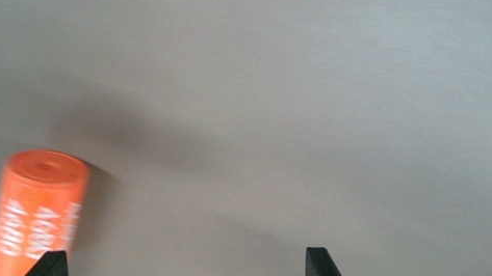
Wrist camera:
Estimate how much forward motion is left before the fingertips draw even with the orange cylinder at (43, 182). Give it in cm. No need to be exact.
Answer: 7 cm
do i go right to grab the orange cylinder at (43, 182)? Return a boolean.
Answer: false
